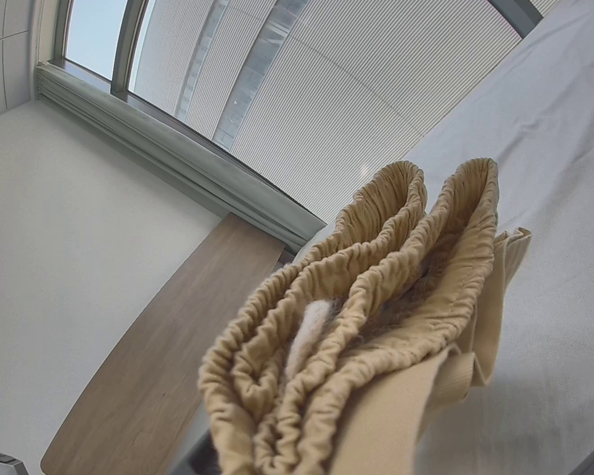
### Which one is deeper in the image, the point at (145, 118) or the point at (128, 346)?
The point at (145, 118)

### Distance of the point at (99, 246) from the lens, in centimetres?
89.7 centimetres

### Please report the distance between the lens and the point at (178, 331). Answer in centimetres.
83.0 centimetres

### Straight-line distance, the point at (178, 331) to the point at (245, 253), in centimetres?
54.7 centimetres

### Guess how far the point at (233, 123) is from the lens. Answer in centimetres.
118.5 centimetres

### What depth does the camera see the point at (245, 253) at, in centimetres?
124.5 centimetres

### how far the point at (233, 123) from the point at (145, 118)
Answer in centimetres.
51.8 centimetres

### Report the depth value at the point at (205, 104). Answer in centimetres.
116.0 centimetres

